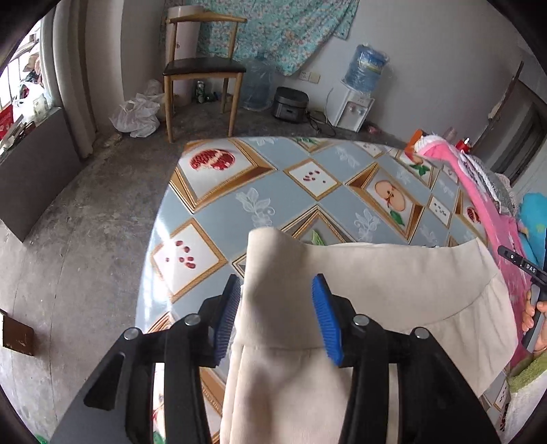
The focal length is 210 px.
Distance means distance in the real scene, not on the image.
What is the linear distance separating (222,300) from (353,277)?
0.450ft

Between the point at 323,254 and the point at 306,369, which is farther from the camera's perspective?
the point at 323,254

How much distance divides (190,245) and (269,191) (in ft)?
0.404

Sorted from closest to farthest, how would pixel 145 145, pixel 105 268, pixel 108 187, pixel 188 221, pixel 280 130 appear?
pixel 188 221 < pixel 105 268 < pixel 108 187 < pixel 145 145 < pixel 280 130

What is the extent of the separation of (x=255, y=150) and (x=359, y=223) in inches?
7.79

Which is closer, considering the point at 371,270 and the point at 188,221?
the point at 371,270

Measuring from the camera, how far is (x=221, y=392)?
0.443ft

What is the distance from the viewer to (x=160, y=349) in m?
0.065

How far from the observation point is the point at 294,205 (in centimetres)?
27.1

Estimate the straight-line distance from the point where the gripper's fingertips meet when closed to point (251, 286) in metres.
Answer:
0.034

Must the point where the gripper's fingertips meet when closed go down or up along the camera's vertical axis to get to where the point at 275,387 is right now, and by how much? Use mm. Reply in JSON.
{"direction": "down", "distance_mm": 85}

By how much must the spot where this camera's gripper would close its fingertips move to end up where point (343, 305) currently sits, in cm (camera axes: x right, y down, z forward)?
(3.3, 0.1, -4.1)

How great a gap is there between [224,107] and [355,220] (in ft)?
4.451

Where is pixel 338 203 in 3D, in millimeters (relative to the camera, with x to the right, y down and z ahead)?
(94, -38, 292)

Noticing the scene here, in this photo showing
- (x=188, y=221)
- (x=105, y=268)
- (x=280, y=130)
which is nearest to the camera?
(x=188, y=221)

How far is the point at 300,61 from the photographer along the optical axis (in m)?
1.188

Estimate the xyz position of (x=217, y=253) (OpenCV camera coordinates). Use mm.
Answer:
(-58, 25, 210)

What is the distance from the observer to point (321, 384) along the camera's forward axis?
0.132 metres

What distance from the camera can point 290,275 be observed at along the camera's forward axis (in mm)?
176

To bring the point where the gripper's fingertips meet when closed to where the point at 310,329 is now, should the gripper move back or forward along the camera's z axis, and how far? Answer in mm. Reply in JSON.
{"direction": "forward", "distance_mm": 28}

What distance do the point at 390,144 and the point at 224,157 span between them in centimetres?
194.1

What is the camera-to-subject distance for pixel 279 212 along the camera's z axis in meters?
0.257

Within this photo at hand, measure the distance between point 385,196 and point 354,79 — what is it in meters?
1.440

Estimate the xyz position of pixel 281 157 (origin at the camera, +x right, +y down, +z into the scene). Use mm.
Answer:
(12, -115, 323)

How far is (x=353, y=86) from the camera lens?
124.2 cm

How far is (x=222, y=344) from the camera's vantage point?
0.076 m

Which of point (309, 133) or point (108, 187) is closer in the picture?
point (108, 187)
